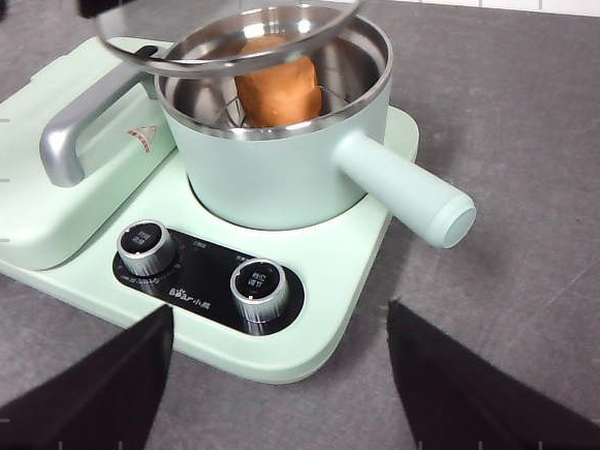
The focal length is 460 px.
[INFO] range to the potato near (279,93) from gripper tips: 20.4 cm
